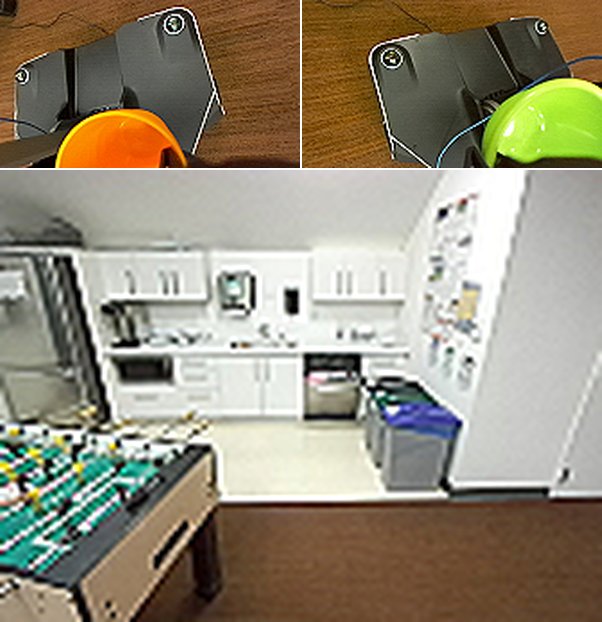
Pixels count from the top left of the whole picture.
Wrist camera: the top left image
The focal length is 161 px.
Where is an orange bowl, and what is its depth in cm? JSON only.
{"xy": [118, 140], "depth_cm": 16.1}
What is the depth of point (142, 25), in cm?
46.1
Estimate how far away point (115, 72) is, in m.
0.503
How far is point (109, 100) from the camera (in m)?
0.488
